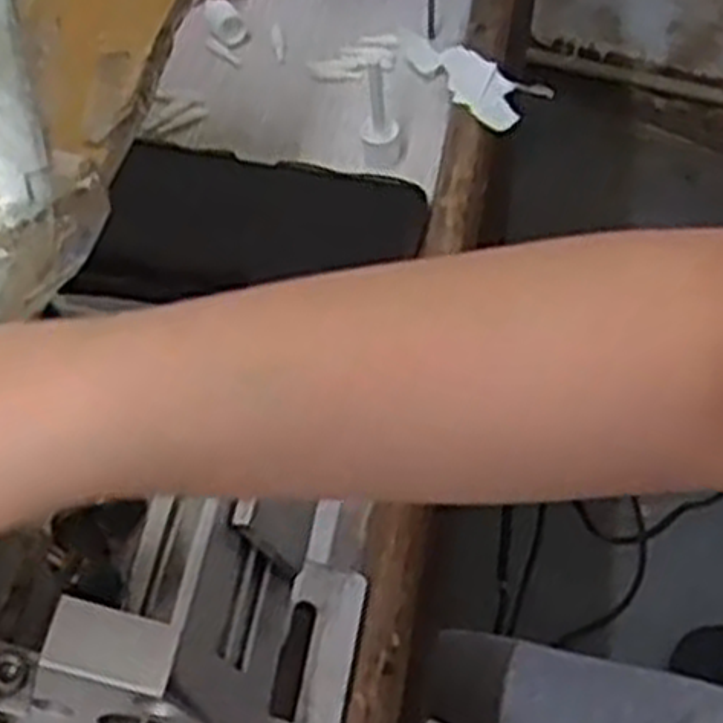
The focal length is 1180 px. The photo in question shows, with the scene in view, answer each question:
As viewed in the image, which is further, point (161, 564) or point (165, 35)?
point (165, 35)

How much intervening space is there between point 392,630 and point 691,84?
4.480 feet

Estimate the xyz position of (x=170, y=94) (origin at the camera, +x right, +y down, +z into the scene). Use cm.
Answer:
(-10.4, -14.6, 63.1)

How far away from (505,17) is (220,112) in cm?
17.5

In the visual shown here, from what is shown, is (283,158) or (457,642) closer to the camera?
(283,158)

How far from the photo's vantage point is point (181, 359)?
25.8 centimetres

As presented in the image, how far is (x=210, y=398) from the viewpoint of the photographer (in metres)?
0.256

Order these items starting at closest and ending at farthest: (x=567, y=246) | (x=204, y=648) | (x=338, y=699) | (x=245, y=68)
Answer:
(x=567, y=246), (x=204, y=648), (x=338, y=699), (x=245, y=68)

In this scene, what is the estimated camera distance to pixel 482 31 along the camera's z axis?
25.25 inches

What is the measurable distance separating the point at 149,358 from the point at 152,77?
0.201 metres

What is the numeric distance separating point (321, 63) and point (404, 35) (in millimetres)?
48

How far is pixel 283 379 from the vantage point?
26.1cm

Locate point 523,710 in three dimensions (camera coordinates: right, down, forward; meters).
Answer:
(0.084, 0.181, 0.624)

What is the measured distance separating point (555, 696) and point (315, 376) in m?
0.420

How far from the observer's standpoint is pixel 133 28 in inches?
16.98

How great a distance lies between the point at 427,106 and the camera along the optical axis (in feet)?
2.019

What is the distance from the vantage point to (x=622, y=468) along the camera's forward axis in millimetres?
308

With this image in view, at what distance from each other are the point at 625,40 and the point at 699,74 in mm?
113

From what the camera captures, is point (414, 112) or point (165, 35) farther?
point (414, 112)

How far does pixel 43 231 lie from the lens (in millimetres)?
369

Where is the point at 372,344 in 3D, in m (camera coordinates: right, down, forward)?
(0.002, -0.004, 0.273)

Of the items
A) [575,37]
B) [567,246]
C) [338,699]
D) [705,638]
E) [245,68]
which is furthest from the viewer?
[575,37]

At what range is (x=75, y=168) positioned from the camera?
0.395 metres
